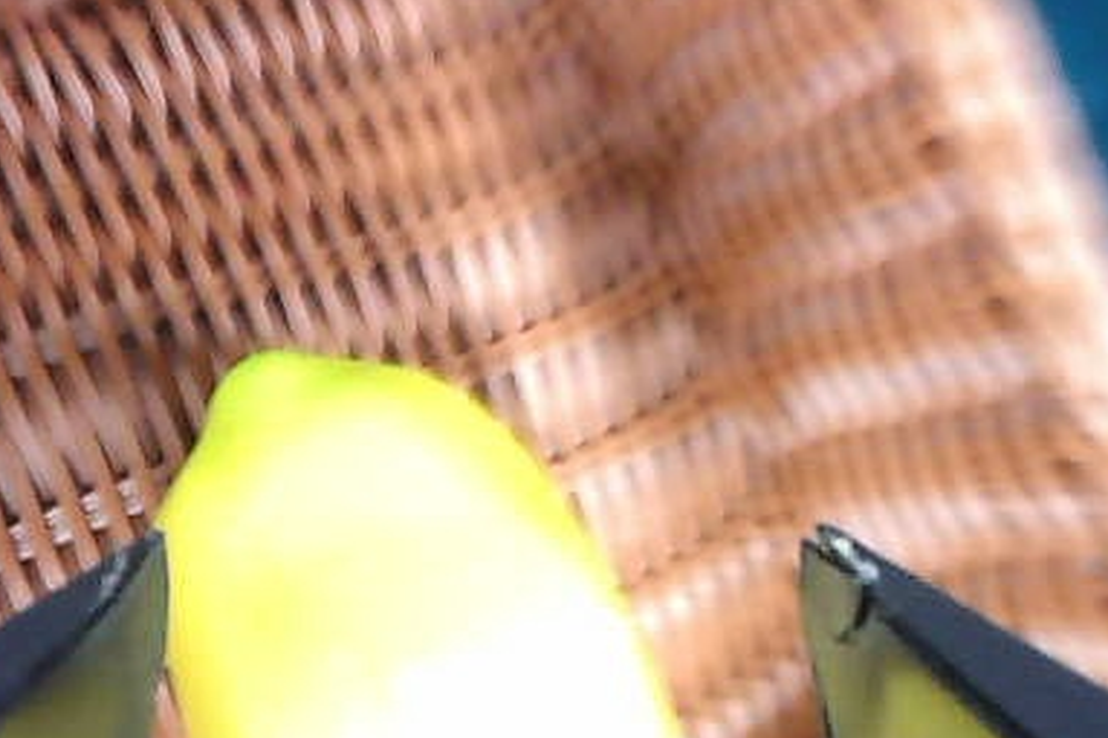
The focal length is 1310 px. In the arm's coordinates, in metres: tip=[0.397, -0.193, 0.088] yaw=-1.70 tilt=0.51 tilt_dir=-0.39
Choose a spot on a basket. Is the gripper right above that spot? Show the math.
Basket: pixel (499, 192)
Going straight down, the gripper lands at: (426, 544)
Gap right in the picture ≈ 0.012 m
Gap up in the picture ≈ 0.055 m
Picture right, in the arm's axes = (cos(yaw), sin(yaw)) = (cos(-1.70), sin(-1.70)) = (-0.129, -0.992)
Picture up, in the arm's axes = (-sin(yaw), cos(yaw)) = (0.992, -0.129)
Move = gap right × picture right + gap up × picture up = 0.012 × (-0.129, -0.992) + 0.055 × (0.992, -0.129) = (0.053, -0.019) m
Goal = tip + move = (0.397, -0.193) + (0.053, -0.019) = (0.450, -0.212) m
Length of the move = √(0.053² + (-0.019)²) = 0.056 m
Lined up (within 0.02 m)? 0.056 ≥ 0.02, so no
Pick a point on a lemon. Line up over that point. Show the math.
Lemon: pixel (415, 687)
Going straight down, the gripper lands at: (426, 544)
Gap right in the picture ≈ -0.010 m
Gap up in the picture ≈ -0.006 m
Picture right, in the arm's axes = (cos(yaw), sin(yaw)) = (cos(-1.70), sin(-1.70)) = (-0.129, -0.992)
Picture up, in the arm's axes = (-sin(yaw), cos(yaw)) = (0.992, -0.129)
Move = gap right × picture right + gap up × picture up = -0.010 × (-0.129, -0.992) + (-0.006) × (0.992, -0.129) = (-0.005, 0.011) m
Goal = tip + move = (0.397, -0.193) + (-0.005, 0.011) = (0.392, -0.182) m
Length of the move = √((-0.005)² + 0.011²) = 0.012 m
Lined up before moving (within 0.02 m)? 0.012 < 0.02, so yes
